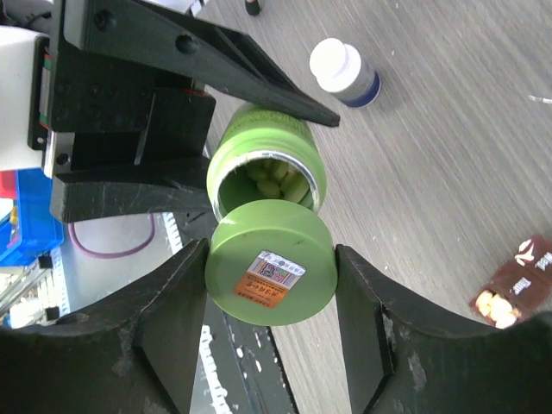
closer to viewer the lid at (272, 263) vs the white bottle at (348, 78):
the lid
true width of the lid at (272, 263):
4.5 cm
gripper opening for the white bottle at (348, 78):
4.6 cm
